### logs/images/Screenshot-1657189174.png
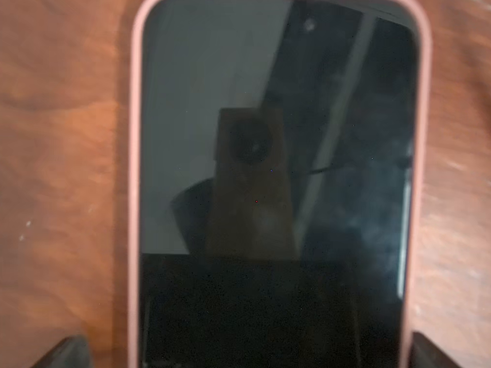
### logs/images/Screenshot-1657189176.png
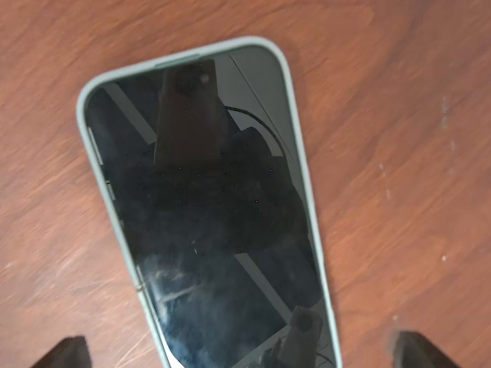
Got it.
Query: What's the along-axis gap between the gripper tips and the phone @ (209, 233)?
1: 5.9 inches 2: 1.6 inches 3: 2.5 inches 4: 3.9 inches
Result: 2: 1.6 inches
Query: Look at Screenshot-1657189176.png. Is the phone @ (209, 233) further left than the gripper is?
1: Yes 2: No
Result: 1: Yes
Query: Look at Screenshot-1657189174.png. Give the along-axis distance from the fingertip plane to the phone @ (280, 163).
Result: 0.7 inches.
